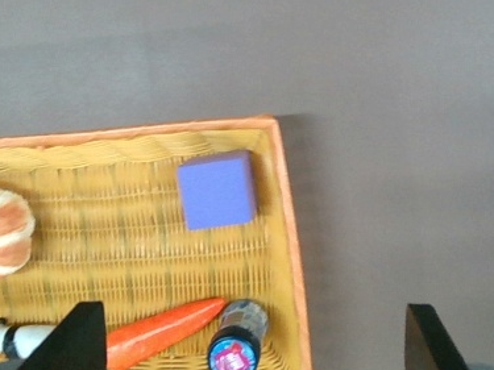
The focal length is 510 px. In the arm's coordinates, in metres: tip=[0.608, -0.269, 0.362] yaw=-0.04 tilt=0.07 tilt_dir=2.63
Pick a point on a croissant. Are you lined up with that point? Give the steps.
Croissant: pixel (0, 217)
Where the gripper would land: (299, 181)
Offset right in the image ~ -0.292 m
Offset up in the image ~ -0.028 m
Image right, in the arm's axes = (cos(yaw), sin(yaw)) = (cos(-0.04), sin(-0.04)) = (0.999, -0.040)
Image up, in the arm's axes = (-sin(yaw), cos(yaw)) = (0.040, 0.999)
Move = offset right * image right + offset up * image up = -0.292 * (0.999, -0.040) + (-0.028) * (0.040, 0.999) = (-0.293, -0.016) m
New position = tip + move = (0.608, -0.269) + (-0.293, -0.016) = (0.315, -0.285) m
Length of the move = sqrt((-0.293)**2 + (-0.016)**2) = 0.293 m
Lined up (within 0.02 m)? 0.293 >= 0.02, so no
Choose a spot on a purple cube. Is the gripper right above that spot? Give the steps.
Purple cube: pixel (214, 182)
Where the gripper would land: (299, 181)
Offset right in the image ~ -0.074 m
Offset up in the image ~ 0.009 m
Image right, in the arm's axes = (cos(yaw), sin(yaw)) = (cos(-0.04), sin(-0.04)) = (0.999, -0.040)
Image up, in the arm's axes = (-sin(yaw), cos(yaw)) = (0.040, 0.999)
Move = offset right * image right + offset up * image up = -0.074 * (0.999, -0.040) + 0.009 * (0.040, 0.999) = (-0.074, 0.012) m
New position = tip + move = (0.608, -0.269) + (-0.074, 0.012) = (0.534, -0.257) m
Length of the move = sqrt((-0.074)**2 + 0.012**2) = 0.075 m
Lined up (within 0.02 m)? 0.075 >= 0.02, so no
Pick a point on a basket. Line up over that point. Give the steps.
Basket: pixel (115, 244)
Where the gripper would land: (299, 181)
Offset right in the image ~ -0.197 m
Offset up in the image ~ -0.066 m
Image right, in the arm's axes = (cos(yaw), sin(yaw)) = (cos(-0.04), sin(-0.04)) = (0.999, -0.040)
Image up, in the arm's axes = (-sin(yaw), cos(yaw)) = (0.040, 0.999)
Move = offset right * image right + offset up * image up = -0.197 * (0.999, -0.040) + (-0.066) * (0.040, 0.999) = (-0.199, -0.058) m
New position = tip + move = (0.608, -0.269) + (-0.199, -0.058) = (0.409, -0.327) m
Length of the move = sqrt((-0.199)**2 + (-0.058)**2) = 0.207 m
Lined up before moving (within 0.02 m)? 0.207 >= 0.02, so no
